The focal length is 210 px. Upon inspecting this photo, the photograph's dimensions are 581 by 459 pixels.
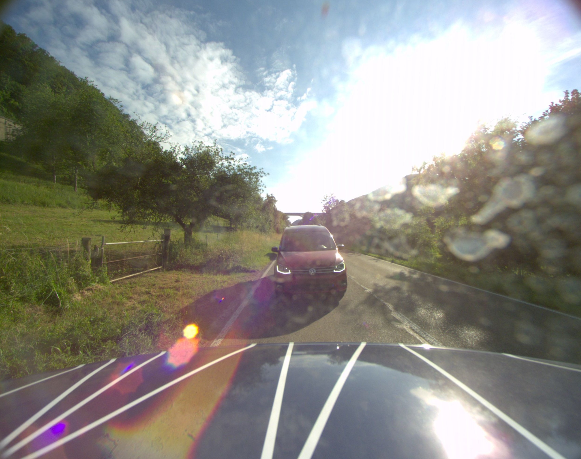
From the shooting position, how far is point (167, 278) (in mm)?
7793

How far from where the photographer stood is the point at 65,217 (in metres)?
19.4

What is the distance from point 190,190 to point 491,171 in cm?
1366

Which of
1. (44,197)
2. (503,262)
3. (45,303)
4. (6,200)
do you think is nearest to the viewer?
(45,303)

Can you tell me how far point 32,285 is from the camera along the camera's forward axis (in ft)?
12.9

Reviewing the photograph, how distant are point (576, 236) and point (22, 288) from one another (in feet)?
44.8

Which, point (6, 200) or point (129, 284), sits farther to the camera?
point (6, 200)

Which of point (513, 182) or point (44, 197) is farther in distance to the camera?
point (44, 197)

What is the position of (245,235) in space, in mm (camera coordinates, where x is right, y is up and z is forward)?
(-5094, -733, 24091)

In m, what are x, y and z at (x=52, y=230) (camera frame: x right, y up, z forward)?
(-15.73, -0.10, 14.22)

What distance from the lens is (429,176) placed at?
55.6 feet

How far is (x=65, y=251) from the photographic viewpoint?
10.5 m

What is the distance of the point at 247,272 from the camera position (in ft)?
30.0

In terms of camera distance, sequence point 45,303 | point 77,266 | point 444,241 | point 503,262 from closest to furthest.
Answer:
point 45,303 < point 77,266 < point 503,262 < point 444,241

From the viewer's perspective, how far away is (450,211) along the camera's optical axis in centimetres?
1494

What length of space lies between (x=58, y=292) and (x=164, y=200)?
9164mm

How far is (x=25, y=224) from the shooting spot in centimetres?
1427

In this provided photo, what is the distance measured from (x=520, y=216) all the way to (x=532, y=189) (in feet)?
2.97

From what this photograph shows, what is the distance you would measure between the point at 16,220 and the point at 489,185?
1094 inches

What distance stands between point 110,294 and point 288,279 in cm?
461

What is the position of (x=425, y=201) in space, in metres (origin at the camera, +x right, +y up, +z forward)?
(10.78, 2.18, 17.04)

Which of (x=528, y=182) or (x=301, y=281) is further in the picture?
(x=528, y=182)

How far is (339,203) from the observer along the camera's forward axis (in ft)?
206
